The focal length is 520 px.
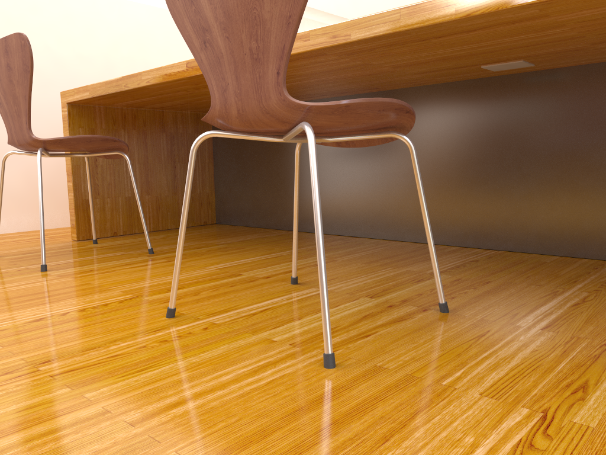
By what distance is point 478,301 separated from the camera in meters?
1.11

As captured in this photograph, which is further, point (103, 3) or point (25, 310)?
point (103, 3)

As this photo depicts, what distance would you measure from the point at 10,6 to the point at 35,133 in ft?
1.91

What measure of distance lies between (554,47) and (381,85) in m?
0.66

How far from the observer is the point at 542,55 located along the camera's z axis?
4.44 feet

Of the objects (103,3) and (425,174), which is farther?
(103,3)

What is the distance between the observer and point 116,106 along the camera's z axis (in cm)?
225

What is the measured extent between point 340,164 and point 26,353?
4.82 feet

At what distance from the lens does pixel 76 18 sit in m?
2.68

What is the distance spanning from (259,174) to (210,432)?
1.91 metres

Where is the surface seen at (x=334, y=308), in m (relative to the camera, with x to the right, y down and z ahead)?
(0.06, 0.17, 1.08)

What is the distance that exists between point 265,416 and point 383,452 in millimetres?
153

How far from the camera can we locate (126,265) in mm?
1616

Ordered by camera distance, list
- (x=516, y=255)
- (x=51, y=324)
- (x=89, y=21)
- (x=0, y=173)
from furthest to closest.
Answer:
(x=89, y=21) → (x=0, y=173) → (x=516, y=255) → (x=51, y=324)

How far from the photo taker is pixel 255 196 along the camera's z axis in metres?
2.48

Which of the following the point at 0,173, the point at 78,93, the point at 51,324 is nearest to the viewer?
the point at 51,324

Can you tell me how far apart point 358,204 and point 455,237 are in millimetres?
427

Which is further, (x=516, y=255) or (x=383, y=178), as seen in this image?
(x=383, y=178)

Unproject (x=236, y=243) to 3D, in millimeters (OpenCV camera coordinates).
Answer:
(-254, 62, 2003)

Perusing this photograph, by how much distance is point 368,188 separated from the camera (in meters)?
2.04

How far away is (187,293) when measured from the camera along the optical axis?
124cm

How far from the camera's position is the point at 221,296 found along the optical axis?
3.94ft

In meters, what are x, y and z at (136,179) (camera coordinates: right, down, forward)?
(-0.74, -0.21, 2.35)
